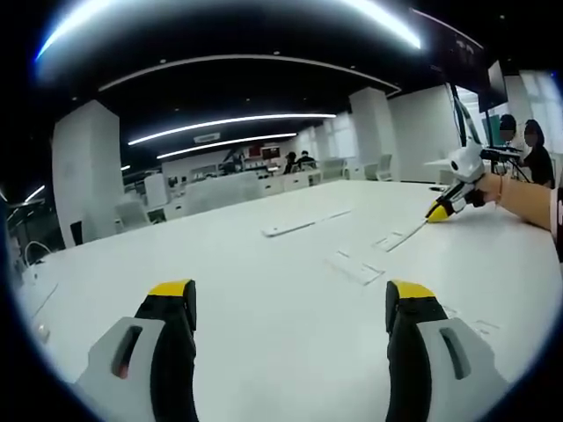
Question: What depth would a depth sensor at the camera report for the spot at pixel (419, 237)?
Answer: ~0.32 m.

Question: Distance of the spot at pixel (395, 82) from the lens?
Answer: ~2.94 m.

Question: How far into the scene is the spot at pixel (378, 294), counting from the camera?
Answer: ~0.20 m.

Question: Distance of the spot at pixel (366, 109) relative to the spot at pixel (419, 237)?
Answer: ~4.40 m.

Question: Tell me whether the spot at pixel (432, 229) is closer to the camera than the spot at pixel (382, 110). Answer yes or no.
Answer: Yes.

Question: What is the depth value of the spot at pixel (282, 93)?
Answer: ~3.64 m.

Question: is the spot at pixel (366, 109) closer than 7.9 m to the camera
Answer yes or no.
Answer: Yes.

